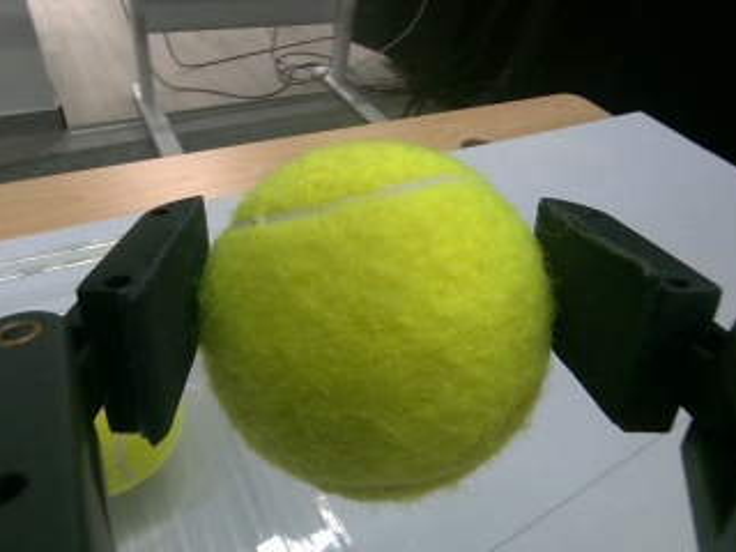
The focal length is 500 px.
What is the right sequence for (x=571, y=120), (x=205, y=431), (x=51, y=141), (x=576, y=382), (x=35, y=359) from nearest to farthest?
(x=35, y=359) → (x=205, y=431) → (x=576, y=382) → (x=571, y=120) → (x=51, y=141)

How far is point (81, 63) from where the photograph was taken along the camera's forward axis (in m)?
1.96

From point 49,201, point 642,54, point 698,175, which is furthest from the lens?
point 642,54

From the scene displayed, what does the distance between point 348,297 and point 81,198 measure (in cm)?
39.7

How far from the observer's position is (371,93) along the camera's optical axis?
218.1cm

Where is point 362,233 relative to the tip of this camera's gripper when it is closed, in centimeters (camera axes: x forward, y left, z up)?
(-3.0, -0.1, 0.2)

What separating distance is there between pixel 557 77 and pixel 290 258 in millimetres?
1757

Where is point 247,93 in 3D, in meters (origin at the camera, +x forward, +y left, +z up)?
(2.003, 0.494, 0.744)

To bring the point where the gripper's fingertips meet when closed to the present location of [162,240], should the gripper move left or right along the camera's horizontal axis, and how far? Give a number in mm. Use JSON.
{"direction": "left", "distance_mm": 35}

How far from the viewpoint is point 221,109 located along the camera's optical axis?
6.162 ft

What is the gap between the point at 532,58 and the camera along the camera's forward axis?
5.219ft

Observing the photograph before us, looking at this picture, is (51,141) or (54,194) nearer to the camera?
(54,194)

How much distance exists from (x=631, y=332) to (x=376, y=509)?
0.19 m

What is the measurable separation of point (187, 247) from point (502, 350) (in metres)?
0.06

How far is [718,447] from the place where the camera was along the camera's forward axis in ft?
0.24

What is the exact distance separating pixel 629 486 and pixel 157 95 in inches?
79.38

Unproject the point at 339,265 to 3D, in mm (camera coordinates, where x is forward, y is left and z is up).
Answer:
(78, 5, 2)

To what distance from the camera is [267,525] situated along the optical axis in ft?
0.73

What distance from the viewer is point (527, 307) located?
87 mm

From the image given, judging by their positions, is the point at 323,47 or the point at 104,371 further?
the point at 323,47

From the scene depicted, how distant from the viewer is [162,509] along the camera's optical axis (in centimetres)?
21.5

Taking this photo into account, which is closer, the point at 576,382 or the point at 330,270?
the point at 330,270

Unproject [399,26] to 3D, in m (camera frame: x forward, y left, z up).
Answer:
(2.001, -0.121, 0.999)

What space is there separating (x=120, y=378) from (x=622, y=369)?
0.08m

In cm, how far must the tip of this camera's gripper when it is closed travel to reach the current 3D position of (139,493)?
18.2

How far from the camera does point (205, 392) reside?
0.857 feet

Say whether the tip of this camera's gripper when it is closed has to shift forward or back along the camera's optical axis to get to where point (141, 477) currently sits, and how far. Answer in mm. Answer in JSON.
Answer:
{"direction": "forward", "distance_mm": 92}
